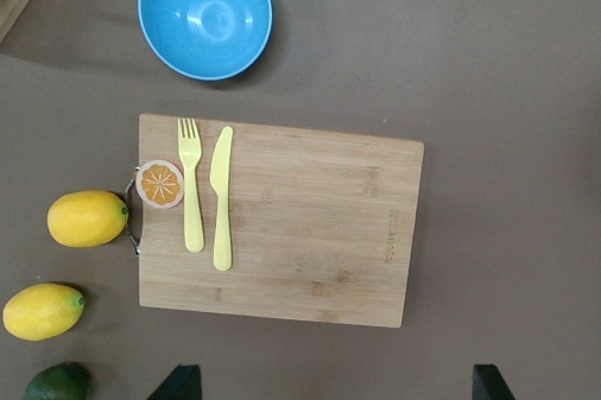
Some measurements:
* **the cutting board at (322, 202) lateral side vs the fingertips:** Left
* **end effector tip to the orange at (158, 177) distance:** 45 cm
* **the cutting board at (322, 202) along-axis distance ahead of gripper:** 39 cm
